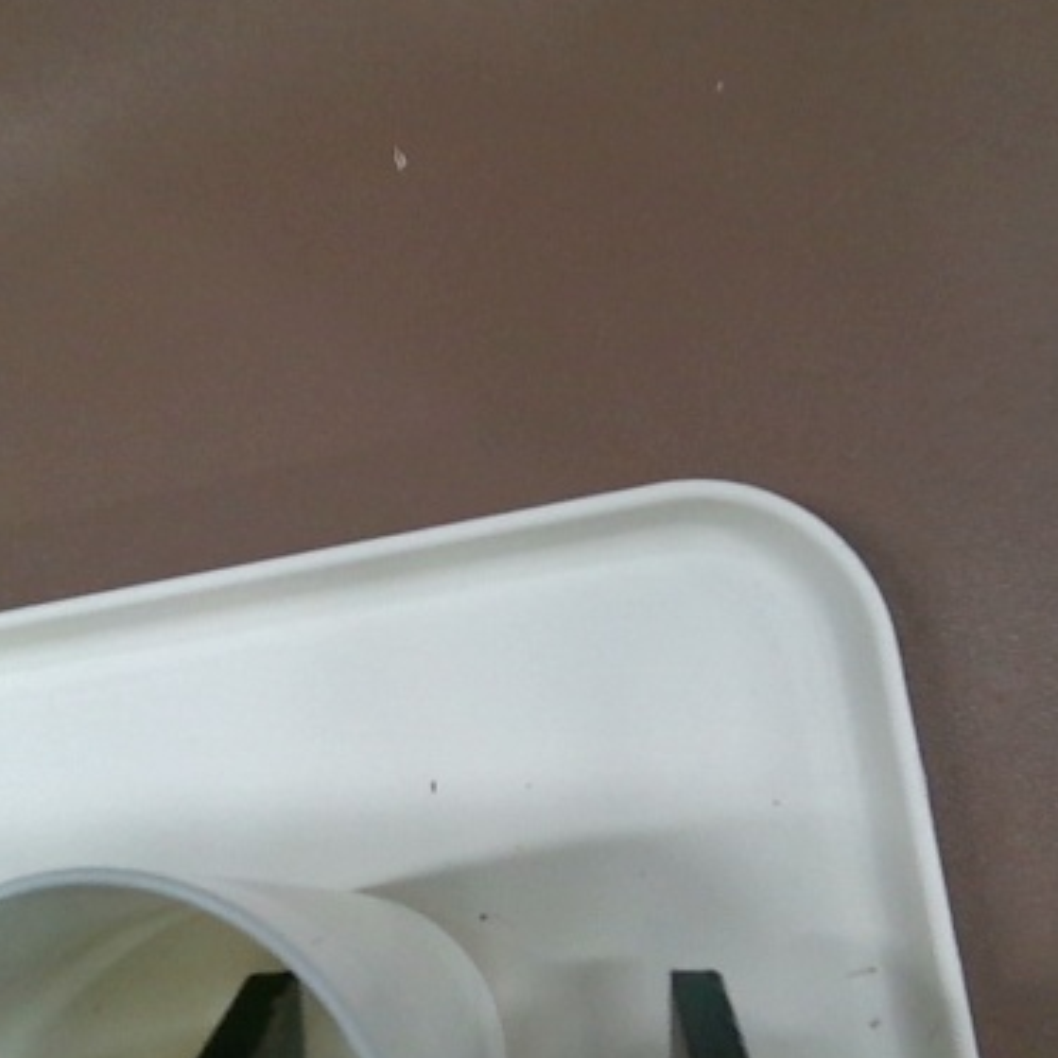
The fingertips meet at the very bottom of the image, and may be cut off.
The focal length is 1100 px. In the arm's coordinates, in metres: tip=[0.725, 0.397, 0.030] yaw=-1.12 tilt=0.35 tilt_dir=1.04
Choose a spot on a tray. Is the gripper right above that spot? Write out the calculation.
Tray: at (602, 730)
Going straight down, the gripper lands at: (476, 1019)
Gap right in the image ≈ 0.016 m
Gap up in the image ≈ 0.044 m
Image right, in the arm's axes = (cos(yaw), sin(yaw)) = (cos(-1.12), sin(-1.12)) = (0.436, -0.900)
Image up, in the arm's axes = (-sin(yaw), cos(yaw)) = (0.900, 0.436)
Move = gap right * image right + gap up * image up = 0.016 * (0.436, -0.900) + 0.044 * (0.900, 0.436) = (0.047, 0.005) m
New position = tip + move = (0.725, 0.397) + (0.047, 0.005) = (0.772, 0.402) m
Length of the move = sqrt(0.047^2 + 0.005^2) = 0.047 m
Lined up (within 0.02 m)? 0.047 >= 0.02, so no
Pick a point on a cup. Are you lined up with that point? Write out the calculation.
Cup: at (66, 991)
Going straight down, the gripper lands at: (476, 1019)
Gap right in the image ≈ -0.061 m
Gap up in the image ≈ 0.005 m
Image right, in the arm's axes = (cos(yaw), sin(yaw)) = (cos(-1.12), sin(-1.12)) = (0.436, -0.900)
Image up, in the arm's axes = (-sin(yaw), cos(yaw)) = (0.900, 0.436)
Move = gap right * image right + gap up * image up = -0.061 * (0.436, -0.900) + 0.005 * (0.900, 0.436) = (-0.022, 0.057) m
New position = tip + move = (0.725, 0.397) + (-0.022, 0.057) = (0.703, 0.454) m
Length of the move = sqrt((-0.022)^2 + 0.057^2) = 0.061 m
Lined up (within 0.02 m)? 0.061 >= 0.02, so no
